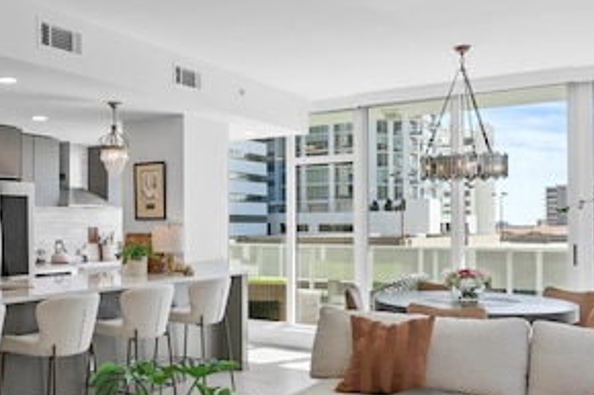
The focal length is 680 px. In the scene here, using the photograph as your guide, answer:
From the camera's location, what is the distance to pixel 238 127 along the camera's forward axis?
7.25 meters

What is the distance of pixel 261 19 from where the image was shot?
15.5ft

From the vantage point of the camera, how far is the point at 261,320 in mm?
8279

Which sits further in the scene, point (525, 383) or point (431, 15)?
point (431, 15)

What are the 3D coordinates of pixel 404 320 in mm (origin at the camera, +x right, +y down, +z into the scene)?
(536, 641, 3676)

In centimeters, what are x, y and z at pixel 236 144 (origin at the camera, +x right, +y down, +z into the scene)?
(-77, -66, 846)

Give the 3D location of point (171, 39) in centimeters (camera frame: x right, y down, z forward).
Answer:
(-95, -118, 506)

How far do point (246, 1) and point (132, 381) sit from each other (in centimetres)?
303

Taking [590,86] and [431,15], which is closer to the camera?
[431,15]

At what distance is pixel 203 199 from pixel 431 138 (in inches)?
100

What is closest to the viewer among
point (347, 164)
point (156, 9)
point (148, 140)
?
point (156, 9)

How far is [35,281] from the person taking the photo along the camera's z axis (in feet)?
15.7

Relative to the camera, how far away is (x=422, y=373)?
3457mm

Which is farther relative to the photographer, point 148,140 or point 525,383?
point 148,140

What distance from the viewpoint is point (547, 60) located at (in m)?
6.37

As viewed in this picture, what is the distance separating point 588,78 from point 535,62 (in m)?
0.63

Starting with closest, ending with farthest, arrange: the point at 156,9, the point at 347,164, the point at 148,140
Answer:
the point at 156,9
the point at 148,140
the point at 347,164

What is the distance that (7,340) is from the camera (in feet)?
12.6

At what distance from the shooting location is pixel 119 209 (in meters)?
8.14

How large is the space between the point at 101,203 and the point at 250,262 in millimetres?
1988

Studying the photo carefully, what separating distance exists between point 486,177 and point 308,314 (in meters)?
3.20

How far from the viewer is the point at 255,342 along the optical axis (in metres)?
7.92

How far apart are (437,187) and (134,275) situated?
143 inches
